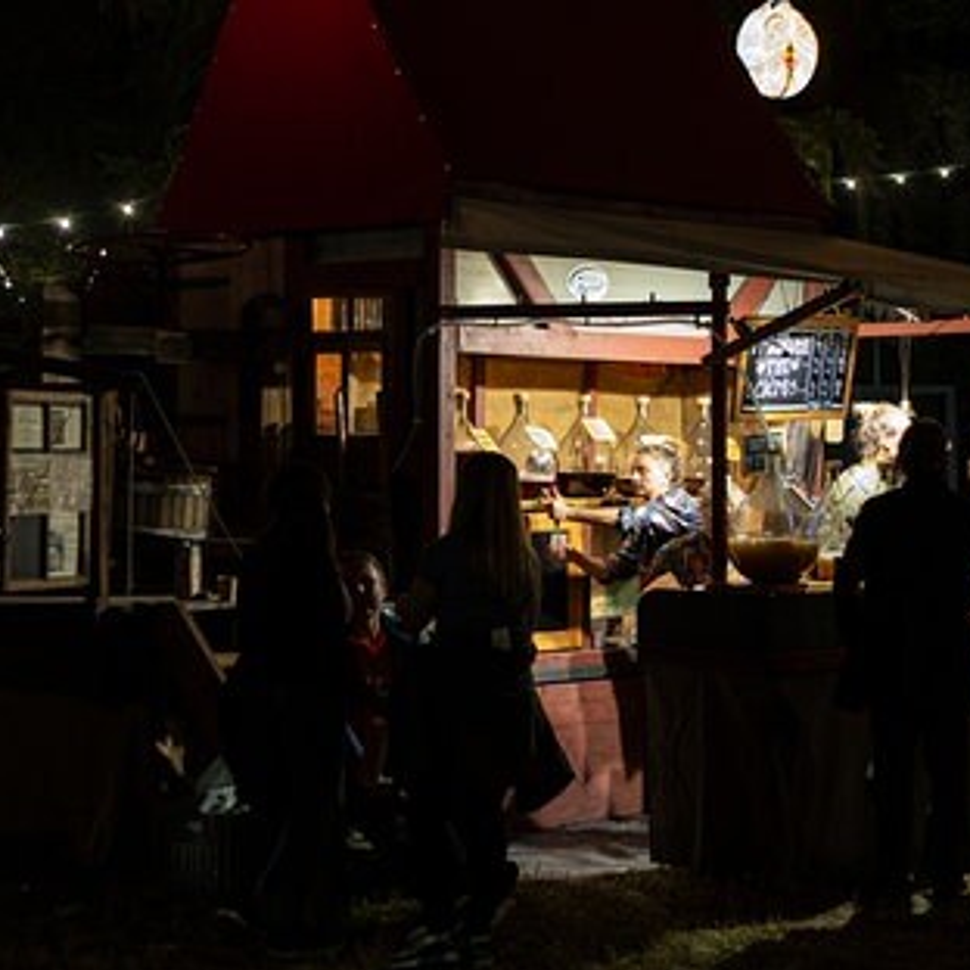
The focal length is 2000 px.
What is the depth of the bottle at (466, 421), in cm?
1053.1
